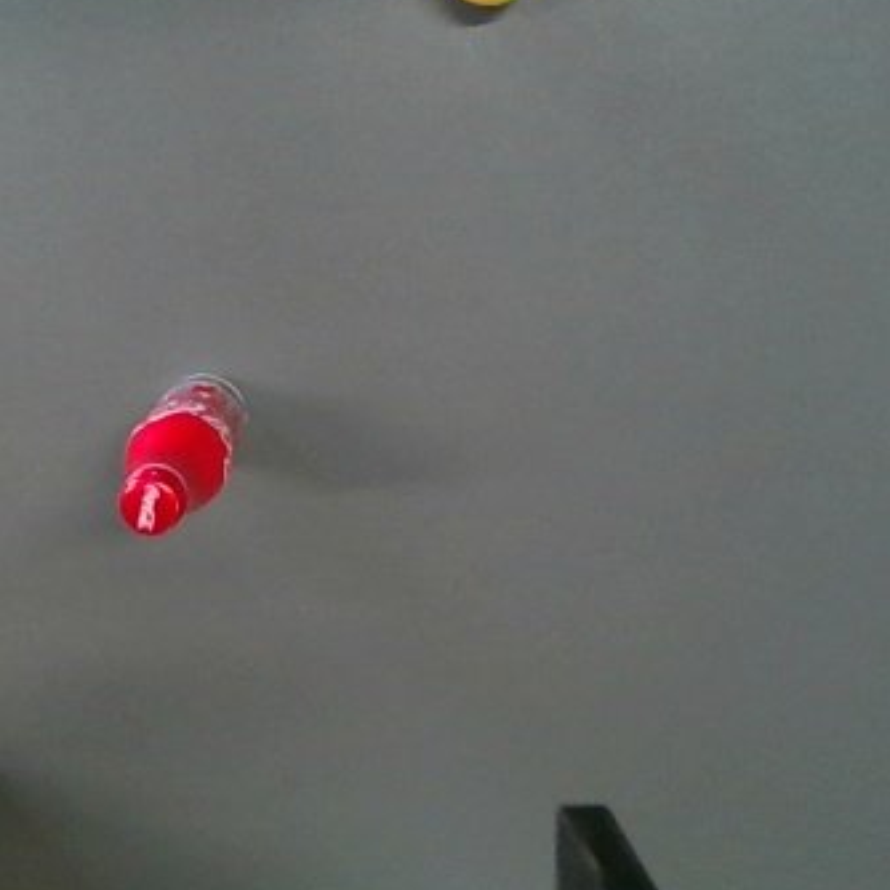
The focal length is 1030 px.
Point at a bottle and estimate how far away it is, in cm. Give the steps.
Pixel: (179, 446)
Opposite edges: (143, 423), (220, 489)
Size in the image = sqrt((220 - 143)^2 + (489 - 423)^2) = 101 px
Physical size: about 5.2 cm
Distance = focal length * physical size / size in the image = 1030 * 5.2 / 101 = 53.0 cm
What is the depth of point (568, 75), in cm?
57.0
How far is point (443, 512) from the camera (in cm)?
63.3
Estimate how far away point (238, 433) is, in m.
0.59
